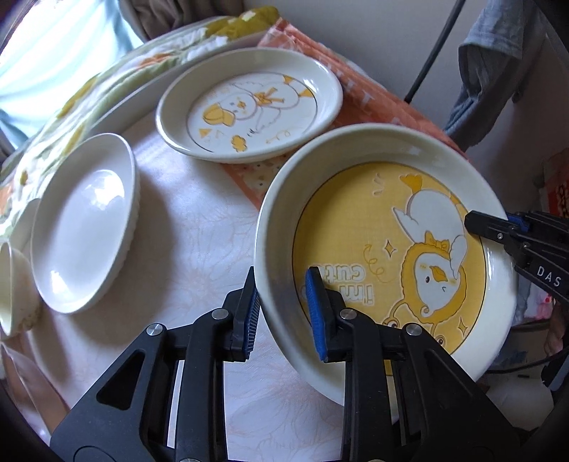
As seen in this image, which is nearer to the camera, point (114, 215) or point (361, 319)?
point (361, 319)

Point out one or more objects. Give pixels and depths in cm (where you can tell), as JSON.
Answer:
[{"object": "tabletop", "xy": [185, 220], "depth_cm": 16.7}, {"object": "smaller duck-print plate", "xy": [249, 102], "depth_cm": 21.1}, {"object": "plain white oval dish", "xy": [84, 220]}]

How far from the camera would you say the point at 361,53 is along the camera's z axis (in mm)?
575

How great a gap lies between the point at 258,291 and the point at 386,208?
0.110m

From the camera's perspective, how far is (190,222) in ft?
0.545

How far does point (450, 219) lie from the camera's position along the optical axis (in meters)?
0.145

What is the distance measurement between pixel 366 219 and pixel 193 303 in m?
0.140

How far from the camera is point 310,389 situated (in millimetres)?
121

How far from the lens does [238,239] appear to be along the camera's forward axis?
0.533 ft

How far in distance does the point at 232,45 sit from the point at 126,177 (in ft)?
0.692

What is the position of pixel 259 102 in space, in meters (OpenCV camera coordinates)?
(-0.027, -0.125, 0.211)

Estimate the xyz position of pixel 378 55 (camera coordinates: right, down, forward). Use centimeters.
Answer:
(31.8, -54.6, 52.8)

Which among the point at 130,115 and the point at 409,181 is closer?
the point at 409,181

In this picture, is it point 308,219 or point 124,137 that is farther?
point 124,137

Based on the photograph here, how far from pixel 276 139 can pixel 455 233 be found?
179 millimetres

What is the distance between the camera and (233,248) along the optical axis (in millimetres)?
160

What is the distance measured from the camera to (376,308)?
0.401ft

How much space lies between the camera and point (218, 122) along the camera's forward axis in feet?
0.663
